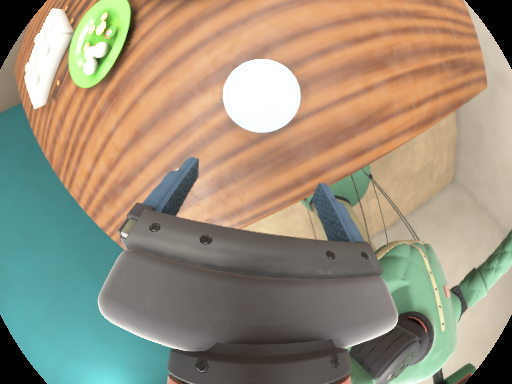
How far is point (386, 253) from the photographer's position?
37.0 centimetres

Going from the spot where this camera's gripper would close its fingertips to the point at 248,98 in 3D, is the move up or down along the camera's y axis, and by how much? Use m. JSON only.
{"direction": "up", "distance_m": 0.113}

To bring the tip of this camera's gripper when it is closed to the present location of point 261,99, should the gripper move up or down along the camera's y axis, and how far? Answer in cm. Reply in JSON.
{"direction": "up", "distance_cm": 11.2}

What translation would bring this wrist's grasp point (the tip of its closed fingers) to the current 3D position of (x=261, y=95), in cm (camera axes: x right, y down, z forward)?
(0.4, -11.7, 5.0)

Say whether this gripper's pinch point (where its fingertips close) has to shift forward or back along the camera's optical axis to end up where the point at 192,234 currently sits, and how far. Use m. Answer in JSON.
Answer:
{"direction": "back", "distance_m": 0.094}

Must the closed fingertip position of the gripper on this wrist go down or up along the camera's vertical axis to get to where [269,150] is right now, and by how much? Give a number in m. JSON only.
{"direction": "up", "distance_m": 0.064}

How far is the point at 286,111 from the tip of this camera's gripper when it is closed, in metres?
0.12

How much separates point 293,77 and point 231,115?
3.90 inches

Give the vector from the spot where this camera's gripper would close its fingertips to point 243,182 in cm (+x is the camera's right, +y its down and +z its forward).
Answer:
(-2.8, -0.8, 18.7)

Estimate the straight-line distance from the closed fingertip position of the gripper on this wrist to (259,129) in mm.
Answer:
107

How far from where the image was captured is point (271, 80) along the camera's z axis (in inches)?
7.49

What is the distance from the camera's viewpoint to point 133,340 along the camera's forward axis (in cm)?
75.5

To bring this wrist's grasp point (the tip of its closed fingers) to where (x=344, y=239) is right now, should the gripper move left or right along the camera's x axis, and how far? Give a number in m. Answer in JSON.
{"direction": "right", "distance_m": 0.054}

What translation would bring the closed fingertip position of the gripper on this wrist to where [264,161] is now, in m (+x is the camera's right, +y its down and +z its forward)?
(0.013, -0.045, 0.162)

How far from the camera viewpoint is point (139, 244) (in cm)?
4.8

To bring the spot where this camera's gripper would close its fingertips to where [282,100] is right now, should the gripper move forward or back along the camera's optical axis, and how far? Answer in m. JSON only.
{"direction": "forward", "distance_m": 0.053}

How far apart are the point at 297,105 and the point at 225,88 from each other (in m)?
0.10

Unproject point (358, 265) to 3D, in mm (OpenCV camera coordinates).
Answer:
(45, 32, 60)

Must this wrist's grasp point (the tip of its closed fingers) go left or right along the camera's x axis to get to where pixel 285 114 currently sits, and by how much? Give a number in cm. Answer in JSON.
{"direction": "right", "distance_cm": 3.8}

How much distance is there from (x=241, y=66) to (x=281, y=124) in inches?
3.84
